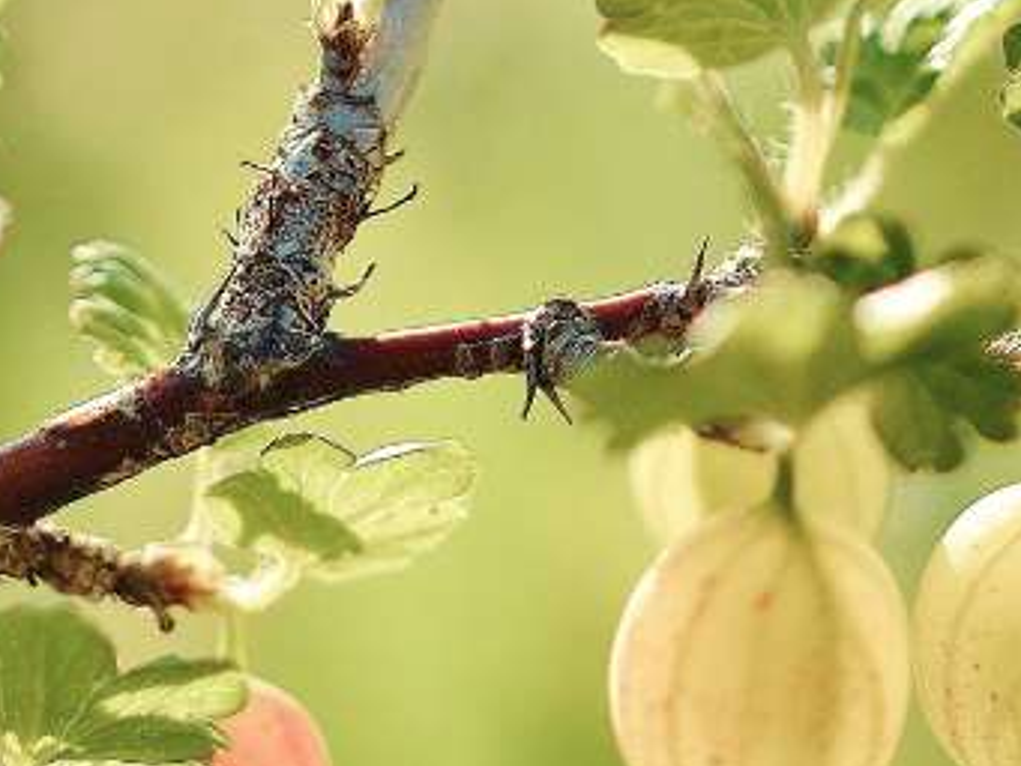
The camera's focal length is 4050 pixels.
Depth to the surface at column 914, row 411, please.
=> 22.7 centimeters
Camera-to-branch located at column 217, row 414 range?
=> 25.6 centimeters
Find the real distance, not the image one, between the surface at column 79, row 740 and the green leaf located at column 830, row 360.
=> 6.4 centimeters
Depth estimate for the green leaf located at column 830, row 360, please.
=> 21.5 centimeters
